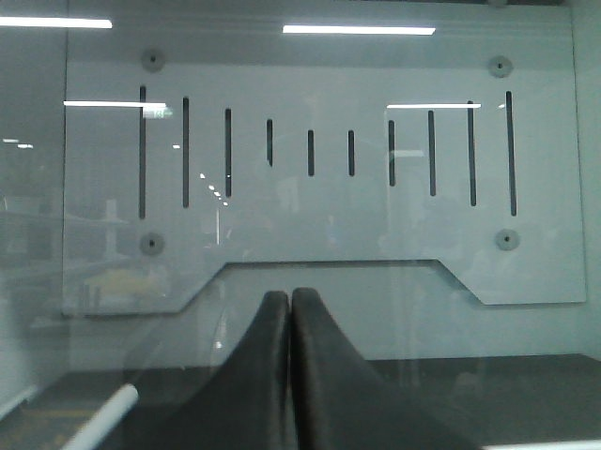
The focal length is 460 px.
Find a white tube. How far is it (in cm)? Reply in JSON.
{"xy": [99, 423], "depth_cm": 69.0}
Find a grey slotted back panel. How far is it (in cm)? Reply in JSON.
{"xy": [310, 187], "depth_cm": 110.5}
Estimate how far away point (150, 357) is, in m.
1.088
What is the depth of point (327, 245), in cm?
110.1
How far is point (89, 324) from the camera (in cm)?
108.2
